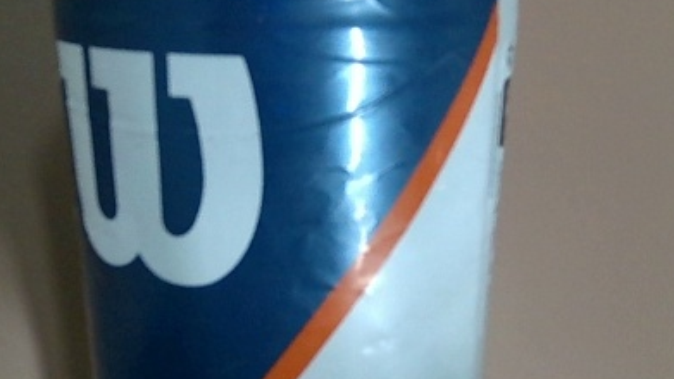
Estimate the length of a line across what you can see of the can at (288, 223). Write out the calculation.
Real span ~ 6.5 cm
Edge pixels: (83, 223), (493, 223)
Apparent span = 493 - 83 = 410 px
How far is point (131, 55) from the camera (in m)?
0.089
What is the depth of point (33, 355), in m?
0.196
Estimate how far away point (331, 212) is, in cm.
9.1
